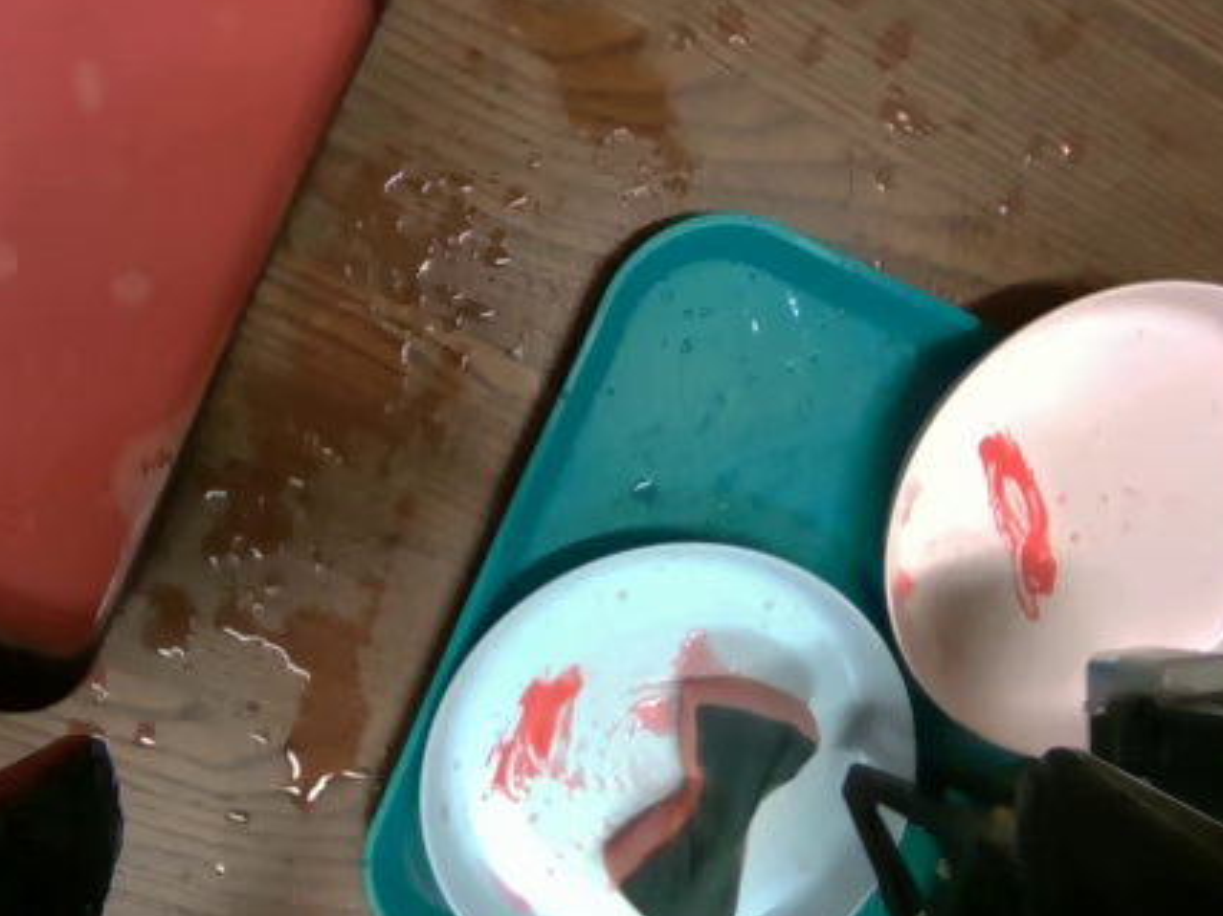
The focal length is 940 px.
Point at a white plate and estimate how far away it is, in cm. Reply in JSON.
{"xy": [667, 610], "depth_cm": 35.0}
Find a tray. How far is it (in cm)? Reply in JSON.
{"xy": [770, 366], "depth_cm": 34.0}
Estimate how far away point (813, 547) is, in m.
0.356
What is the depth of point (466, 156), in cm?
31.7
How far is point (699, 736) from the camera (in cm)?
33.7
